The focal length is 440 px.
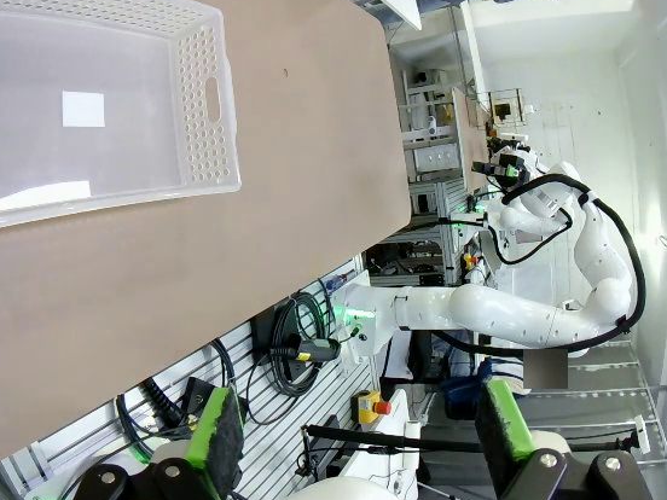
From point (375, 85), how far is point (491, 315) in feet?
2.608

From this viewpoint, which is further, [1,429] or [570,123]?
[570,123]

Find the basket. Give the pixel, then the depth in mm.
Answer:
(96, 97), 394 mm

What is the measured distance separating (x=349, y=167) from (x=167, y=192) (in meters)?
0.698

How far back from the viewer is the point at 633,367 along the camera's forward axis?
378.8 centimetres

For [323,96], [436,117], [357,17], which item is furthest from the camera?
[436,117]

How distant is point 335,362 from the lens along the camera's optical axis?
45.43 inches

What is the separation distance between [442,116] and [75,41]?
3638mm

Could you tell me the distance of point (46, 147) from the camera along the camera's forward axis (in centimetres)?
34.2

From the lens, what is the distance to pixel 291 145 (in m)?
0.807

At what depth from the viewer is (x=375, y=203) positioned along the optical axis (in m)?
1.222

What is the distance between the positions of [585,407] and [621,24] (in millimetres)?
3830

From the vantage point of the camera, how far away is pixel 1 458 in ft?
0.864

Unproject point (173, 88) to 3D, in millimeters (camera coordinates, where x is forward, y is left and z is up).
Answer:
(494, 198, 200)

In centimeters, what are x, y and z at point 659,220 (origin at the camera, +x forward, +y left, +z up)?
(342.1, -314.9, 31.0)

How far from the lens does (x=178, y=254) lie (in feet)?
1.710

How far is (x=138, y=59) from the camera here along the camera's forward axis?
44.7 cm

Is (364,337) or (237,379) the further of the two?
(364,337)
